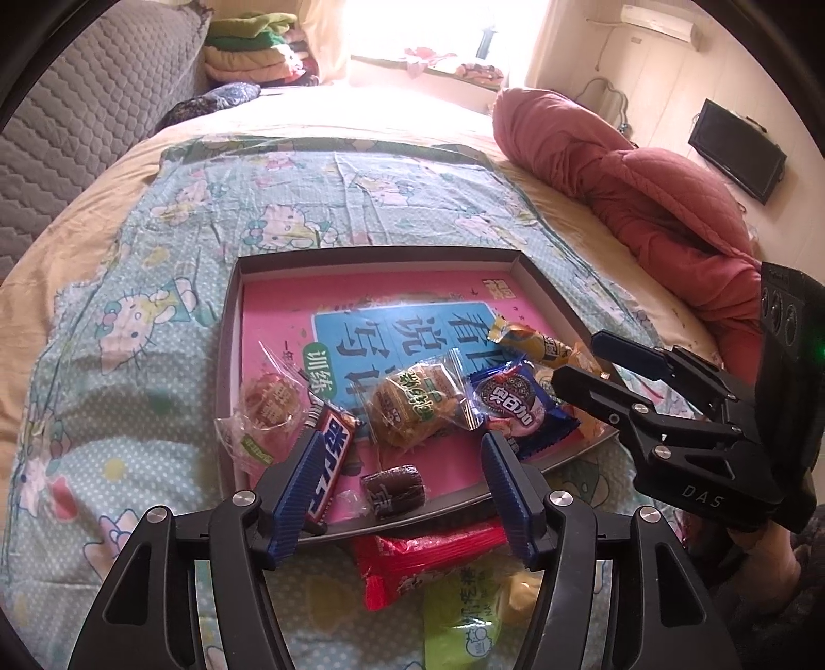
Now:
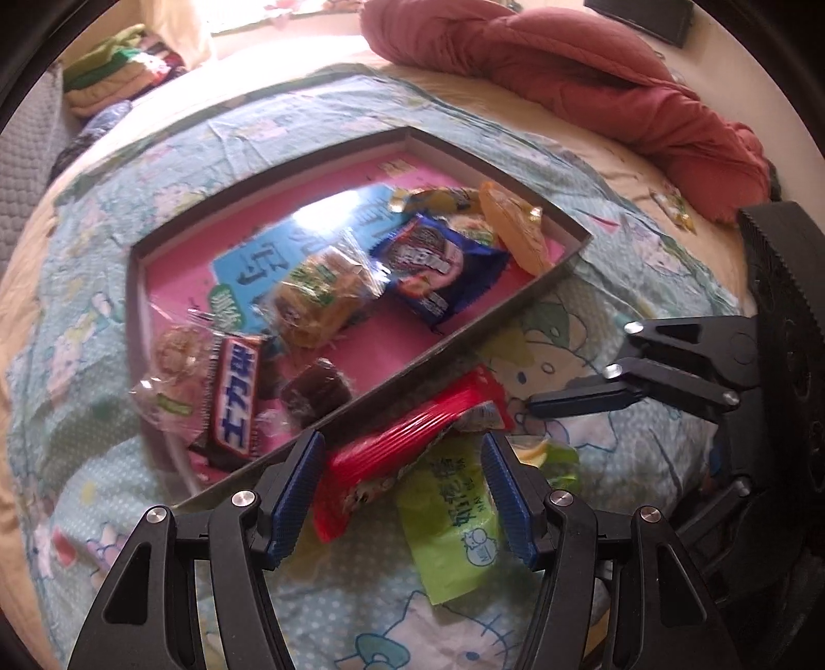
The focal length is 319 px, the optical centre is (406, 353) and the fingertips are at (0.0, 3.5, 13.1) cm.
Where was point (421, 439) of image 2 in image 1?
[474, 553]
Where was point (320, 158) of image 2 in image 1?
[437, 255]
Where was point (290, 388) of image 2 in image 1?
[378, 482]
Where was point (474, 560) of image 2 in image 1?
[470, 651]
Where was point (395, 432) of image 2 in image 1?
[457, 545]
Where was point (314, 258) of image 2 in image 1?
[424, 369]
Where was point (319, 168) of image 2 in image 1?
[432, 263]
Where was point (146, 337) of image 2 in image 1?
[234, 361]
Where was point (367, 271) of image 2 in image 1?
[466, 401]
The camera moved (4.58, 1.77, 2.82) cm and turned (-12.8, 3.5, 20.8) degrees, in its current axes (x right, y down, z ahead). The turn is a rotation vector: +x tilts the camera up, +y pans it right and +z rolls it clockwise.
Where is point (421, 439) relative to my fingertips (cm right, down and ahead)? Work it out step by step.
Match in image 1: (474, 553)
Lens distortion: too large to triangulate
Depth by eye: about 12.5 cm
Right of the camera = (x - centre x) * depth / focal length = (421 - 406) * 12.5 / 319 = 0.6 cm
Down from the camera = (y - centre y) * depth / focal length = (439 - 353) * 12.5 / 319 = 3.4 cm
From the fingertips = (right, down, depth) - fingertips = (0.6, 3.4, 12.5) - (0.0, 3.5, 13.1) = (0.6, -0.1, -0.6) cm
Between the fingers? yes
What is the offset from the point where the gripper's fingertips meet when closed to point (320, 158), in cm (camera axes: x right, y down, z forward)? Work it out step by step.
Match in image 1: (437, 255)
Lens distortion: too large to triangulate
Depth by eye: about 25.4 cm
Right of the camera: about -8.1 cm
Down from the camera: about -18.5 cm
From the fingertips = (right, down, depth) - fingertips = (-8.1, -18.5, 25.4) - (0.0, 3.5, 13.1) = (-8.1, -22.0, 12.3) cm
Between the fingers? no
